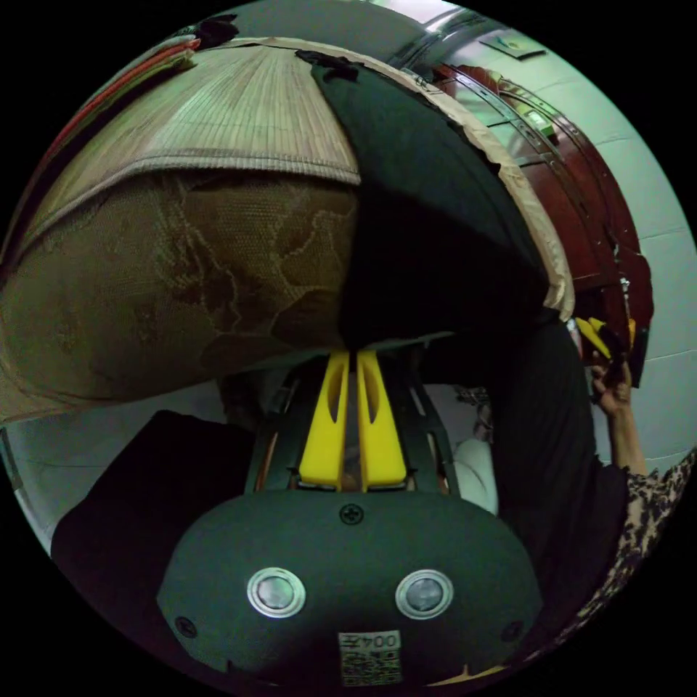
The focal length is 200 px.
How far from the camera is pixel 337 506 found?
0.047 meters
